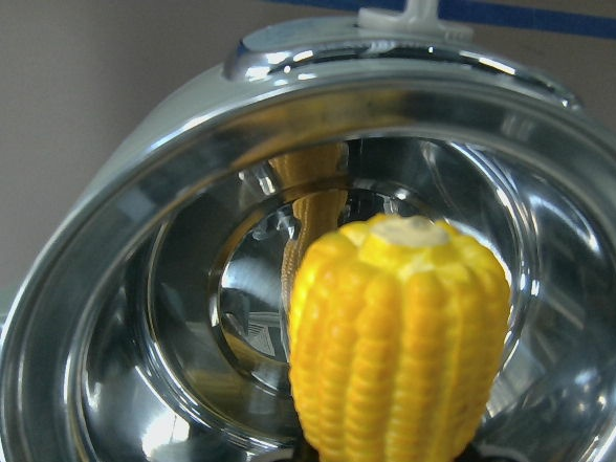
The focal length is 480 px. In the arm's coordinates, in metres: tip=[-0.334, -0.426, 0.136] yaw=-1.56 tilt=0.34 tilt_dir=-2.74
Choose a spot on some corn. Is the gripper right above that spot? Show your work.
Corn: pixel (399, 313)
Going straight down, the gripper lands at: (326, 255)
Offset right in the image ~ -0.004 m
Offset up in the image ~ 0.065 m, ignoring height (the point only appears below the landing spot because of the viewpoint)
Image right, in the arm's axes = (cos(yaw), sin(yaw)) = (cos(-1.56), sin(-1.56)) = (0.011, -1.000)
Image up, in the arm's axes = (-sin(yaw), cos(yaw)) = (1.000, 0.011)
Move = offset right * image right + offset up * image up = -0.004 * (0.011, -1.000) + 0.065 * (1.000, 0.011) = (0.065, 0.005) m
Goal = tip + move = (-0.334, -0.426) + (0.065, 0.005) = (-0.269, -0.421) m
Distance to move = sqrt(0.065**2 + 0.005**2) = 0.065 m
Lined up (within 0.02 m)? 0.065 >= 0.02, so no
